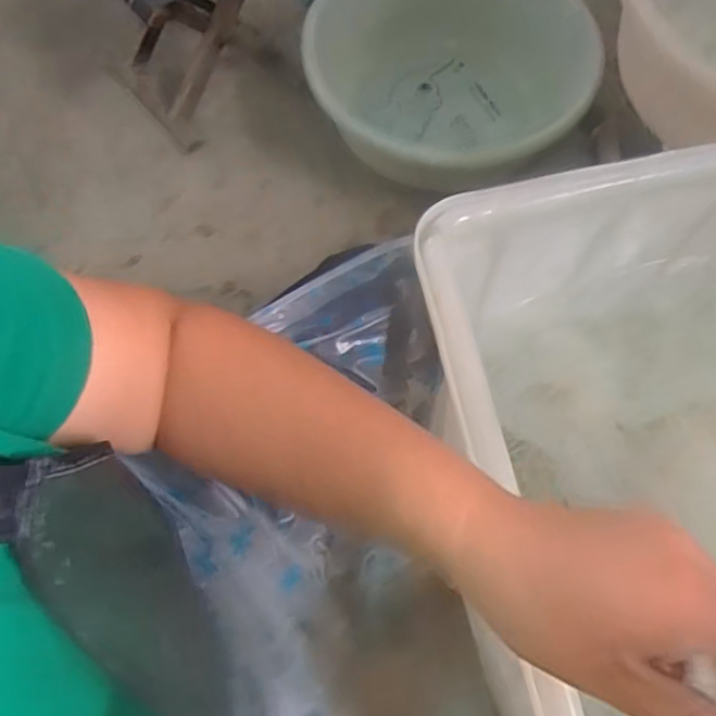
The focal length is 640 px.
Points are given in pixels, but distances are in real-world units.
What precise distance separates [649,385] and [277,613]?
1.395 feet

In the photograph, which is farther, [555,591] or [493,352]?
[493,352]

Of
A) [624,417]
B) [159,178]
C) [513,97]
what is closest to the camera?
[624,417]

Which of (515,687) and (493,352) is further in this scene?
(493,352)

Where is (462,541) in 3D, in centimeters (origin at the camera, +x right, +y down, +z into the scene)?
(4.0, 7.0, 25.7)

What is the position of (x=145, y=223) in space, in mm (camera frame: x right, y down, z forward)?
(-395, -252, 1163)

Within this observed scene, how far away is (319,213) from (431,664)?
0.691 m

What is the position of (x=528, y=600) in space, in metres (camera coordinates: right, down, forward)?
(0.062, 0.088, 0.248)

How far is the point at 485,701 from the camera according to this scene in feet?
2.535

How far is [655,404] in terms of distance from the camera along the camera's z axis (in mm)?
663

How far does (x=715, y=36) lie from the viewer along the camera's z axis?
762mm

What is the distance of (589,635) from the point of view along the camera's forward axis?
236 millimetres

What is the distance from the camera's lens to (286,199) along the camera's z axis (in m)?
1.097

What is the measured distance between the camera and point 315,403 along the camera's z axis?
12.01 inches

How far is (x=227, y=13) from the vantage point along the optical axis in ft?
3.240

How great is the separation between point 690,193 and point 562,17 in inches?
35.76

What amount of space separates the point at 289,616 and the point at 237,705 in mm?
123

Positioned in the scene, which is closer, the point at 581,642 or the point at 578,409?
the point at 581,642

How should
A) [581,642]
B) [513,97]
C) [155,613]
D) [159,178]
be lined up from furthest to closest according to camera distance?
1. [513,97]
2. [159,178]
3. [155,613]
4. [581,642]

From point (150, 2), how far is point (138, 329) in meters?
0.770

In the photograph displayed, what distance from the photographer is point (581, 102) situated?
37.08 inches

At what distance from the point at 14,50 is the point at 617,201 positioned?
1.424m

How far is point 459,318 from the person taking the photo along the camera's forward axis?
0.519 m
